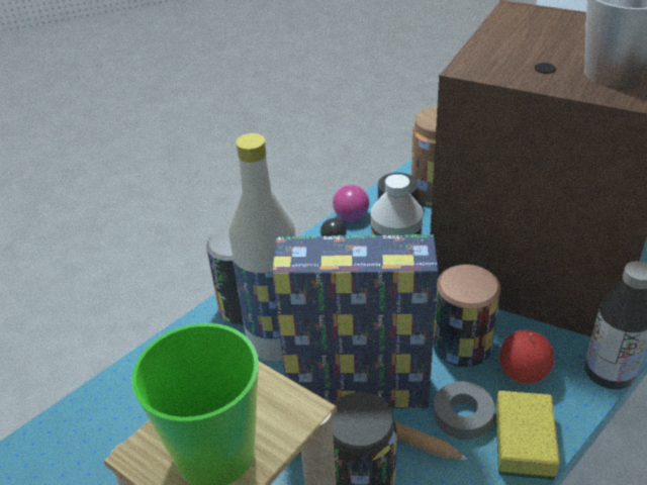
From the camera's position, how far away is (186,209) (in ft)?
7.903

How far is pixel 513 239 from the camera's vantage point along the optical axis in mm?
907

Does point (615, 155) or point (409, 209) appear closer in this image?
point (615, 155)

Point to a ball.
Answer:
(333, 227)

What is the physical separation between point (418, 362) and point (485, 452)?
12.5 cm

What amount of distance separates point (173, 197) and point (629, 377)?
183.9 cm

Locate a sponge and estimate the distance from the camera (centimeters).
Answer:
(526,435), 79.6 centimeters

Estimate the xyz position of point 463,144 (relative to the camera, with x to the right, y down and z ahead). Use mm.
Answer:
(162, -113, 859)

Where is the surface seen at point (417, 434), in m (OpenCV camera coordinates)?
(0.103, 0.213, 0.820)

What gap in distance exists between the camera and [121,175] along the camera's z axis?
258.1 centimetres

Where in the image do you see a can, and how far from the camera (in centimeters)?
(465, 315), 85.2 centimeters

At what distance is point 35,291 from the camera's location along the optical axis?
7.020ft

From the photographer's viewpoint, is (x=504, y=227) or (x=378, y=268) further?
(x=504, y=227)

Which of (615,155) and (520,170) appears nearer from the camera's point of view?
(615,155)

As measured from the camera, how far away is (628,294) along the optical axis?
2.631 ft

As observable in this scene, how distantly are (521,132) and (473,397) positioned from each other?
305mm

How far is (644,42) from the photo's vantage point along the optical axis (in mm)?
743

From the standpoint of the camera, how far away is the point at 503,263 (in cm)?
93.6

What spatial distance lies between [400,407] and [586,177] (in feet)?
1.099

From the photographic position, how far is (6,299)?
2119 millimetres
